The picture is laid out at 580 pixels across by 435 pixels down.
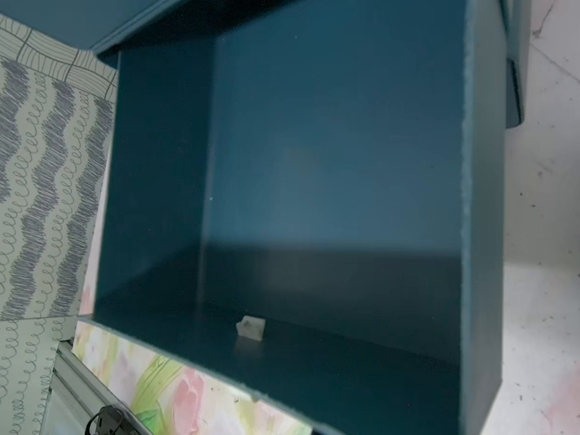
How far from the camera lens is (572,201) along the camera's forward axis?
14.7 centimetres

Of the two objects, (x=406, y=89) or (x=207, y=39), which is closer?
(x=406, y=89)

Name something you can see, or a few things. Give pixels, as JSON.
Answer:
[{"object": "drawer", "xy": [481, 245]}]

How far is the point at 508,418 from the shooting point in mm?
152

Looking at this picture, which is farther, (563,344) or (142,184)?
(142,184)

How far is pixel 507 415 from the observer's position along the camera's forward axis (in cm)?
15.2

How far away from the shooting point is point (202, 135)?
213 mm

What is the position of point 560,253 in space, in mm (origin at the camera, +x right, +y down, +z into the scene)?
(143, 18, 147)

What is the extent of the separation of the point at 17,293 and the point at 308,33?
606 mm

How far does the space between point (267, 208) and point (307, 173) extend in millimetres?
32

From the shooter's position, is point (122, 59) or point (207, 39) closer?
point (122, 59)

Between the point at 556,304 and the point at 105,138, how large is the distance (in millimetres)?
682

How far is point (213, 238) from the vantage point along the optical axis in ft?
0.682

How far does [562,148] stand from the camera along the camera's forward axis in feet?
0.503

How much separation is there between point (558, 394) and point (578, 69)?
162 mm

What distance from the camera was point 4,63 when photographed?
53.0 centimetres

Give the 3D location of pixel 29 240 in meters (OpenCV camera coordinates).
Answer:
(-0.396, 0.035, 0.562)

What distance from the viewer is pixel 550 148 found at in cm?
15.7
